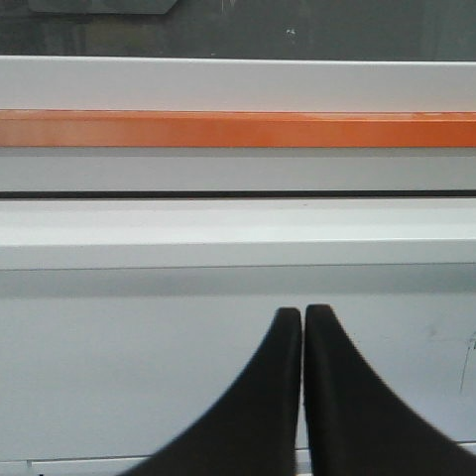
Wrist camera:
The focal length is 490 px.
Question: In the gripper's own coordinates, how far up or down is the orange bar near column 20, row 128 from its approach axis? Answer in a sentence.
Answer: In the eye-in-hand camera, the up/down gap between the gripper's aim and the orange bar near column 20, row 128 is 0.2 in up.

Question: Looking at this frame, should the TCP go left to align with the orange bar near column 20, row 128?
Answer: Yes

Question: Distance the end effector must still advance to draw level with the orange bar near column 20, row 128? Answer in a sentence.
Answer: The fingertips would draw level with the orange bar near column 20, row 128 after a forward move of 9.2 in.

